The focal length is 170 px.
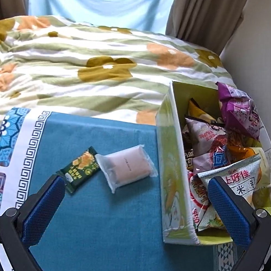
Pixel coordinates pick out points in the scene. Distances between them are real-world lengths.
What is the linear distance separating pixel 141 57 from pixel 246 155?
76.3 cm

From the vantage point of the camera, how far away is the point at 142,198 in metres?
0.331

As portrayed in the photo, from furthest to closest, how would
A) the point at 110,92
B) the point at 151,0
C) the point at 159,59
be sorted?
the point at 151,0 → the point at 159,59 → the point at 110,92

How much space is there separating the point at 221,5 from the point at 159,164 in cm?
141.3

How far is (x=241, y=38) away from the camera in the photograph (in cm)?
100.2

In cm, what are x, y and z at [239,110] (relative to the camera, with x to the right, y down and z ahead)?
(20.7, -4.8, 29.0)

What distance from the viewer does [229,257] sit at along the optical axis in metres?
0.271

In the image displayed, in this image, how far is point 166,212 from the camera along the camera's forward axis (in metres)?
0.281

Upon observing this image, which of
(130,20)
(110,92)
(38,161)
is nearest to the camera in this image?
(38,161)

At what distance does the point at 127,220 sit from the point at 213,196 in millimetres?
246

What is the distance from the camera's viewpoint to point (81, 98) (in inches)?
25.52

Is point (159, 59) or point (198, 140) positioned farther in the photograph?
point (159, 59)

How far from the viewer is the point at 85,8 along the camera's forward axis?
3.591 feet

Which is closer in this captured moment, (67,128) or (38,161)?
(38,161)

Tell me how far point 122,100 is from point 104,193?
44.2cm

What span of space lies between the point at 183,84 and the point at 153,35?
98.2 cm

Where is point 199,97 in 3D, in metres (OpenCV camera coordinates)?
(0.152, -0.089, 0.375)

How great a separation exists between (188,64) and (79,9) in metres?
1.042

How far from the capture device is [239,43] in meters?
1.036

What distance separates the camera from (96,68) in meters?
0.764

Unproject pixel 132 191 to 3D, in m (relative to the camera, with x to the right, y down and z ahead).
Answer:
(-0.006, 0.115, 0.334)

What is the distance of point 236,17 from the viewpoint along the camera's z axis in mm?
957
